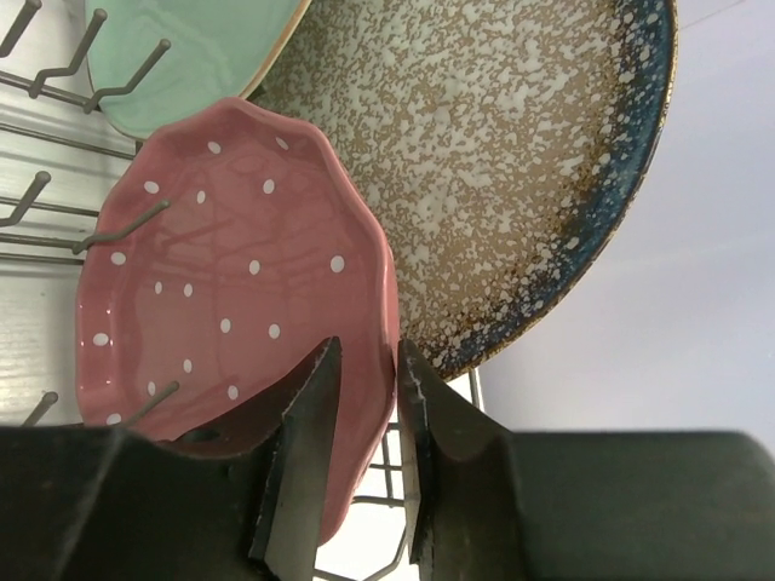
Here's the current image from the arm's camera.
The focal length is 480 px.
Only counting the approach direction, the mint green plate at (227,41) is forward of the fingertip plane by 5.8 inches.
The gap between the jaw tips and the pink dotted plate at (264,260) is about 2.6 inches.
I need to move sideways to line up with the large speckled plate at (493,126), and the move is 2.0 inches right.
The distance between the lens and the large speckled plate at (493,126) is 8.1 inches.
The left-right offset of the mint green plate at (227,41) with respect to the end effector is 2.7 inches left.
